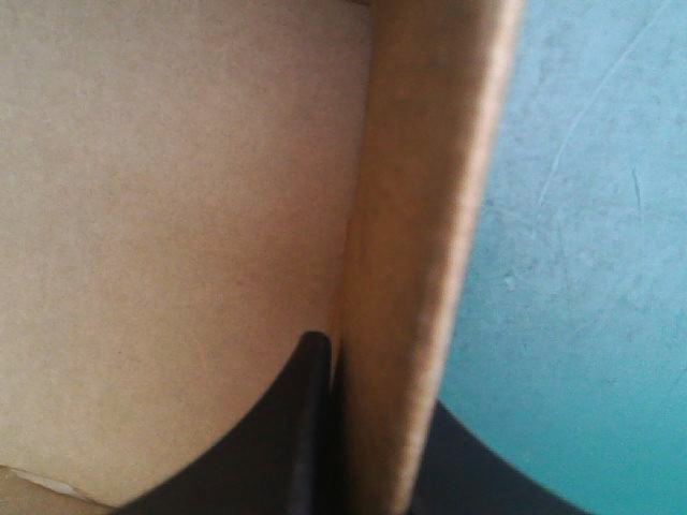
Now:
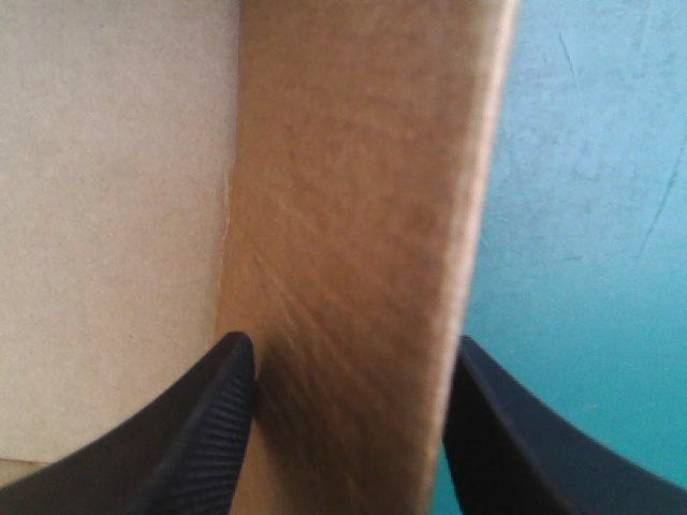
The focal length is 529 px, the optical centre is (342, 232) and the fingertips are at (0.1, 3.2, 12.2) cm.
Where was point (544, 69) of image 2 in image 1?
[613, 198]
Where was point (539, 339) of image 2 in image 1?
[555, 452]
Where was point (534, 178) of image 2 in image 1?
[583, 298]
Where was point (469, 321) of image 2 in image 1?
[490, 422]
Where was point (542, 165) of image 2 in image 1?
[593, 288]
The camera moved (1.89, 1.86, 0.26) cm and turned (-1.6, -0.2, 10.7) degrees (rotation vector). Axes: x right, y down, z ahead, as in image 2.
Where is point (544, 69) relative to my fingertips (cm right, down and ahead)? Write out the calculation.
Match in image 1: (613, 198)
Lens distortion: small
Corrected for the turn = (613, 198) rotated by (1.6, 0.2, -10.7) degrees = (604, 133)
Shift in y = 133 − 69 = 64 px
Pixels from centre = 133 − 232 = -99 px
Depth = (focal length × move down − pixels from centre × move ahead) ÷ shift = (529 × 1.86 − (-99) × 0.26) ÷ 64 = (983.94 − (-25.74)) ÷ 64 = 1009.68 ÷ 64 = 15.8 cm
Right of the camera = (x − centre x) × depth ÷ focal length = (544 − 342) × 15.8 ÷ 529 = 6.0 cm
Down from the camera = (y − centre y) × depth ÷ focal length = (69 − 232) × 15.8 ÷ 529 = -4.9 cm
Offset = (right, down, depth) − fingertips = (6.0, -4.9, 15.8) − (0.1, 3.2, 12.2) = (5.9, -8.1, 3.6) cm
Between the fingers? no
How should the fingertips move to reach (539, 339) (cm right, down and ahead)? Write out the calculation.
Match in image 1: (555, 452)
Lens distortion: small
Corrected for the turn = (555, 452) rotated by (1.6, 0.2, -10.7) degrees = (590, 392)
Shift in y = 392 − 339 = 53 px
Pixels from centre = 392 − 232 = 160 px
Depth = (focal length × move down − pixels from centre × move ahead) ÷ shift = (529 × 1.86 − 160 × 0.26) ÷ 53 = (983.94 − 41.6) ÷ 53 = 942.34 ÷ 53 = 17.8 cm
Right of the camera = (x − centre x) × depth ÷ focal length = (539 − 342) × 17.8 ÷ 529 = 6.6 cm
Down from the camera = (y − centre y) × depth ÷ focal length = (339 − 232) × 17.8 ÷ 529 = 3.6 cm
Offset = (right, down, depth) − fingertips = (6.6, 3.6, 17.8) − (0.1, 3.2, 12.2) = (6.5, 0.4, 5.6) cm
Between the fingers? no
